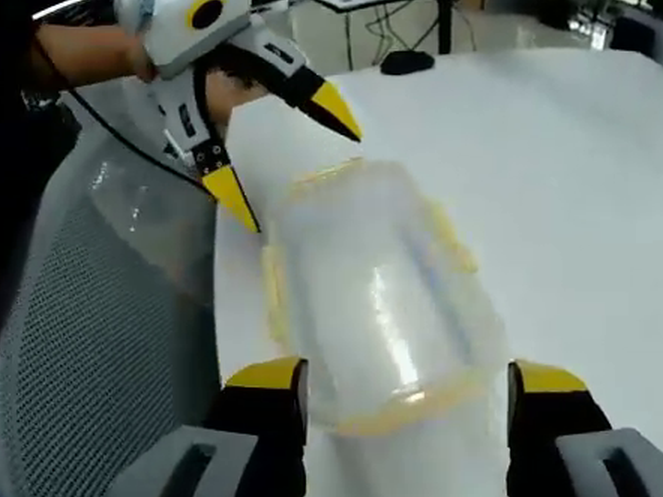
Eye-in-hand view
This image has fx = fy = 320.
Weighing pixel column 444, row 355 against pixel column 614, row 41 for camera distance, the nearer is pixel column 444, row 355.
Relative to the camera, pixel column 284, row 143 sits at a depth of 411 mm.
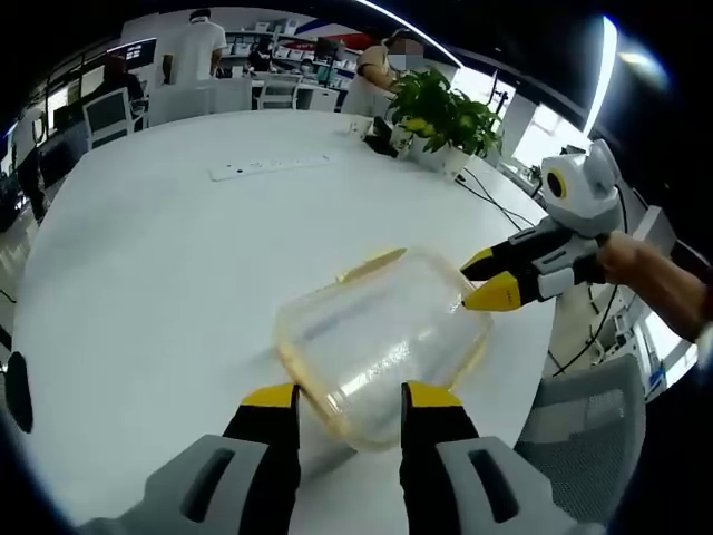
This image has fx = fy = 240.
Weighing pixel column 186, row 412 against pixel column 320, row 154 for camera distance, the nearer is pixel column 186, row 412.
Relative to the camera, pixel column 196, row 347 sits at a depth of 164 mm.
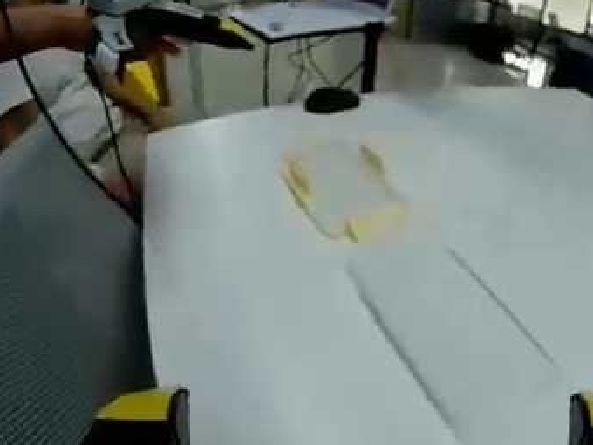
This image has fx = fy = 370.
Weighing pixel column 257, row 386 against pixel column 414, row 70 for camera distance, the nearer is pixel column 257, row 386.
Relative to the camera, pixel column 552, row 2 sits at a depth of 3530 mm.
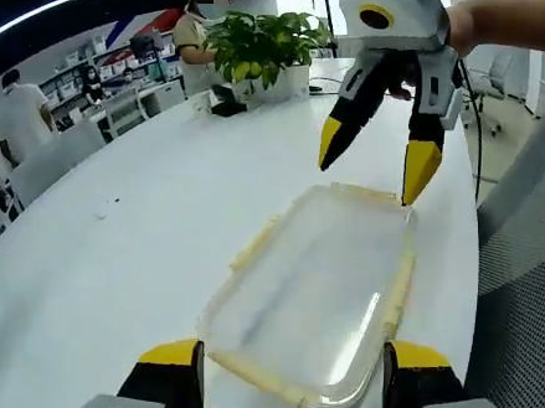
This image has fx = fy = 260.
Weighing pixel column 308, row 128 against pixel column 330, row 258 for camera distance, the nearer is pixel column 330, row 258.
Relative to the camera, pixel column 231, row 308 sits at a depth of 227 mm.
